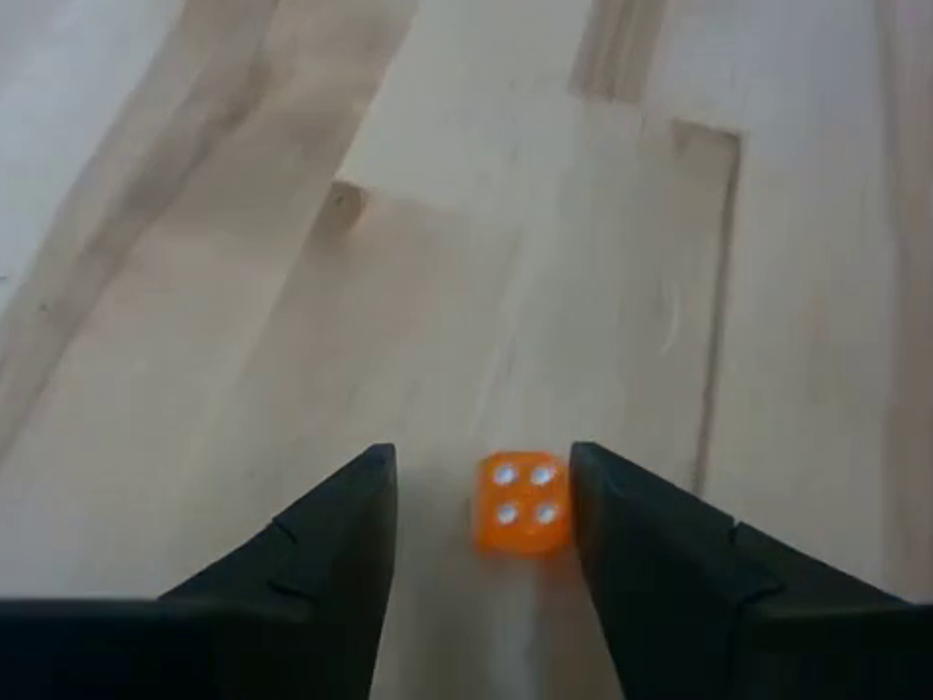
Q: From this photo, how wide is the small orange die at <521, 504> in cm?
A: 1.6
Q: Say the depth of the small orange die at <521, 504>. [cm]
A: 10.4
Q: Report the depth value at the wooden table at <98, 292>. [cm]
A: 12.7
Q: How far is the small orange die at <521, 504> away from the wooden table at <98, 292> in cm?
A: 9.3
